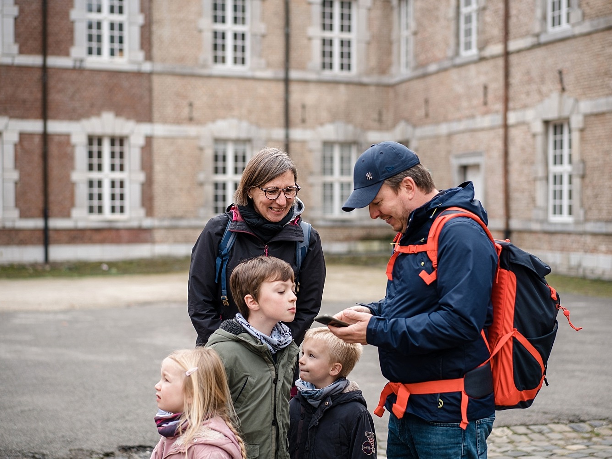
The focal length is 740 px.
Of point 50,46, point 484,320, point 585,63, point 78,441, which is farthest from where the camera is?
point 50,46

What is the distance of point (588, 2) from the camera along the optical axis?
631 inches

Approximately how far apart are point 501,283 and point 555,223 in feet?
50.1

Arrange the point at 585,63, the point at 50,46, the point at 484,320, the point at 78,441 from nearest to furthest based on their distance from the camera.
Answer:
the point at 484,320
the point at 78,441
the point at 585,63
the point at 50,46

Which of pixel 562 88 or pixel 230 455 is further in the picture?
pixel 562 88

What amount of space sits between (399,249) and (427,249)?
171 mm

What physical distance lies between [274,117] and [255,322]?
1976 cm

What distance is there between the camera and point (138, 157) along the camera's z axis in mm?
21088

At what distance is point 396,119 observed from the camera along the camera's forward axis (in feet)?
77.6

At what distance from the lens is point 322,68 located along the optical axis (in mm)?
23370

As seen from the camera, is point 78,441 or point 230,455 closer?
point 230,455

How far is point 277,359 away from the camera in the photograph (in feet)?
10.9

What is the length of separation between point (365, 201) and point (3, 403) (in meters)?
4.90

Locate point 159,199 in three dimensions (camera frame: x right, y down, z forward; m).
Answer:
(-4.25, -0.87, 21.41)

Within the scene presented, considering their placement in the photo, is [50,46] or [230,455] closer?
[230,455]

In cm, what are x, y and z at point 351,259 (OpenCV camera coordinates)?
(135, 88, 2164)

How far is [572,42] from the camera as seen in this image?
651 inches

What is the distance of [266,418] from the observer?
3164 millimetres

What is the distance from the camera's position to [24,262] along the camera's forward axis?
20215 mm

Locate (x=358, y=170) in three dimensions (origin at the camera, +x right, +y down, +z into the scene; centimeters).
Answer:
(21, -24, 298)

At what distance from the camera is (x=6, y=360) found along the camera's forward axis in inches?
329

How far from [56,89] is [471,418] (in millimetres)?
19750

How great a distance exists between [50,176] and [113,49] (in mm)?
4073
